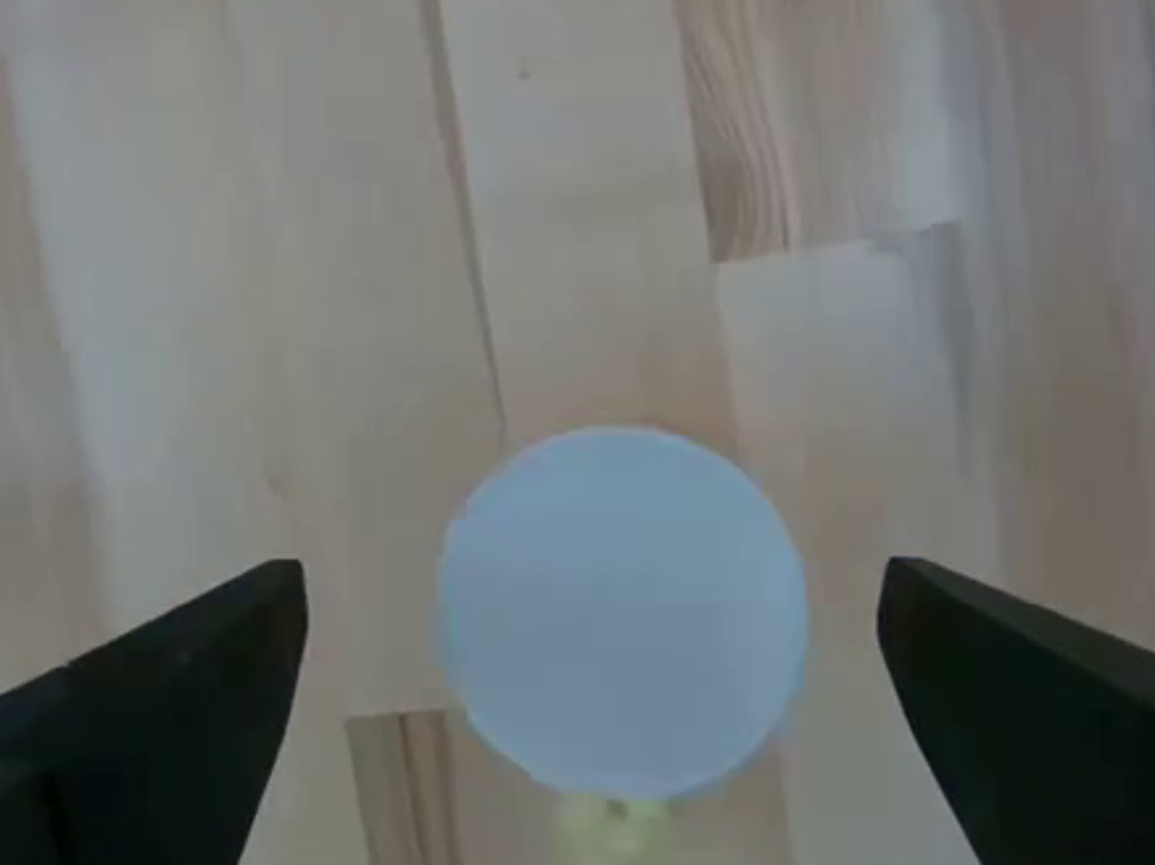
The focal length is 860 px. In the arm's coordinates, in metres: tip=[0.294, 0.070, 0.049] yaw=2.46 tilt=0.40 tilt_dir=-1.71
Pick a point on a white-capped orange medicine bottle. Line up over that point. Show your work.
White-capped orange medicine bottle: pixel (621, 613)
Spot straight below the gripper: (601, 596)
Error right in the picture: about 0.003 m
Error up in the picture: about -0.001 m
Picture right, in the arm's axes = (cos(yaw), sin(yaw)) = (cos(2.46), sin(2.46)) = (-0.777, 0.630)
Picture up, in the arm's axes = (-sin(yaw), cos(yaw)) = (-0.630, -0.777)
Move = error right * picture right + error up * picture up = 0.003 * (-0.777, 0.630) + (-0.001) * (-0.630, -0.777) = (-0.002, 0.003) m
New position = tip + move = (0.294, 0.070) + (-0.002, 0.003) = (0.292, 0.073) m
Length of the move = sqrt((-0.002)^2 + 0.003^2) = 0.004 m
Already lined up (within 0.02 m)? 0.004 < 0.02, so yes
